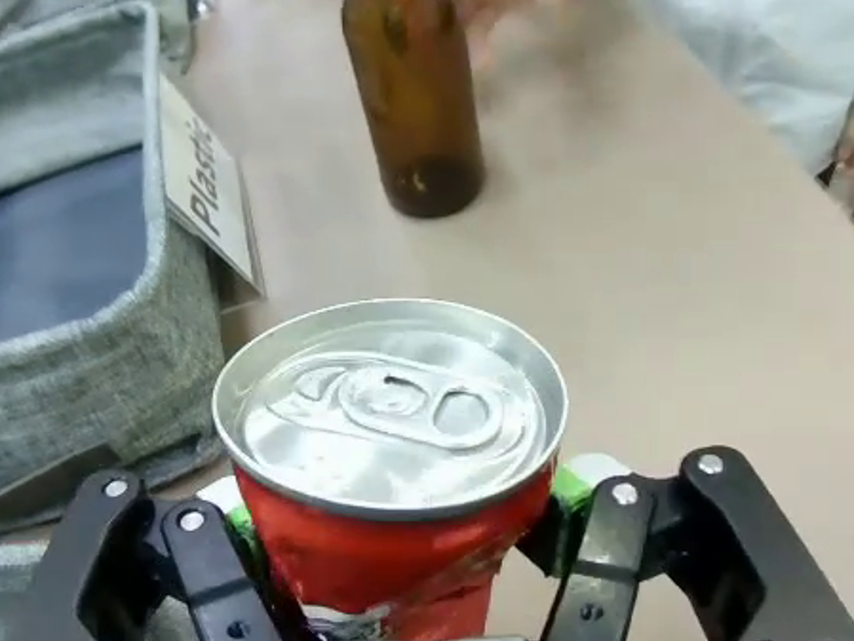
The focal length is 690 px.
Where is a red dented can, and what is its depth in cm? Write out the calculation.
Location: (392, 428)
Endpoints: (236, 471), (552, 471)
Apparent span = 552 - 236 = 316 px
Physical span: about 4.8 cm
Distance = focal length * physical span / apparent span = 690 * 4.8 / 316 = 10.5 cm
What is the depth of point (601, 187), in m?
0.346
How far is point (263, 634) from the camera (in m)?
0.075
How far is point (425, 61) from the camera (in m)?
0.291
